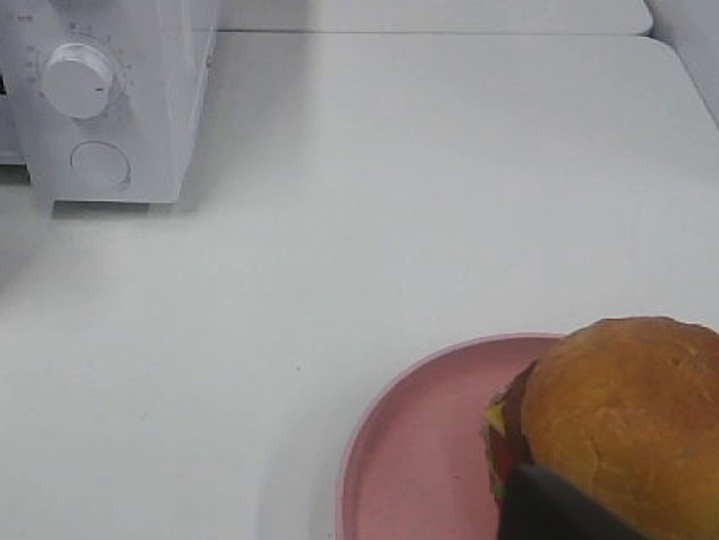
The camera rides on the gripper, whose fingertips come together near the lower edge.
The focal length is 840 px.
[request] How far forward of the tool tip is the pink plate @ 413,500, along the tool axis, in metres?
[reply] 0.217 metres
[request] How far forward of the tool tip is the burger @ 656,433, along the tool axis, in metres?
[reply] 0.155 metres
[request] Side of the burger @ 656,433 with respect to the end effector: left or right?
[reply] right
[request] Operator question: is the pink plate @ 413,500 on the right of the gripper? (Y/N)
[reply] Y
